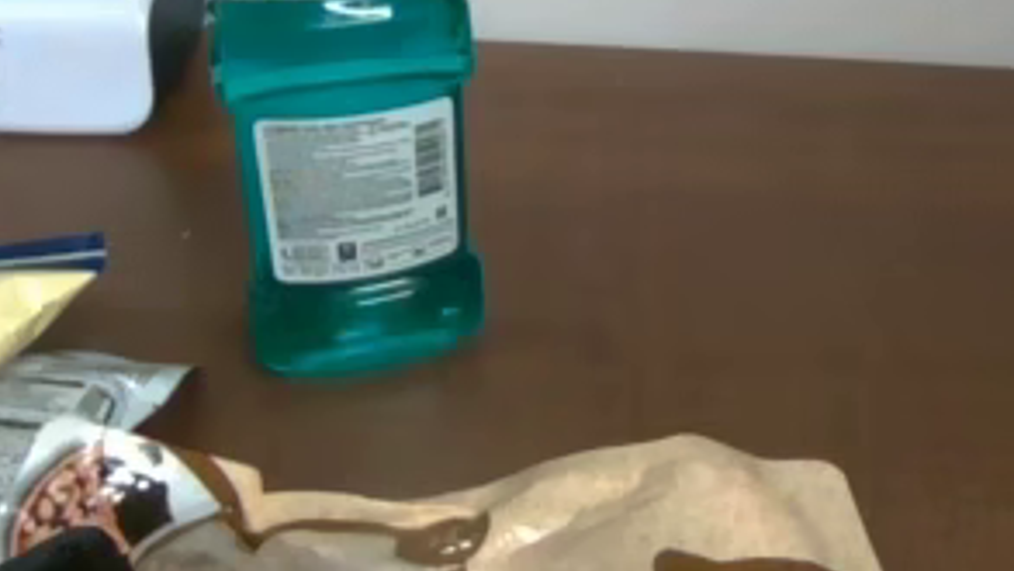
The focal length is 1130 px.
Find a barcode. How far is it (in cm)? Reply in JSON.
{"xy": [437, 126], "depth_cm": 34.5}
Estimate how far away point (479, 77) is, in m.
0.59
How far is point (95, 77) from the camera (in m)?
0.49
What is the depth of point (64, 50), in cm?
48.4
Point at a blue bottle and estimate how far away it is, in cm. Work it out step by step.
Position in the image: (344, 57)
Edges: (224, 98), (463, 88)
Apparent size = √((463 − 224)² + (98 − 88)²) = 239 px
Actual size ≈ 6.8 cm
Depth = focal length × actual size / apparent size = 1130 × 6.8 / 239 = 32.2 cm
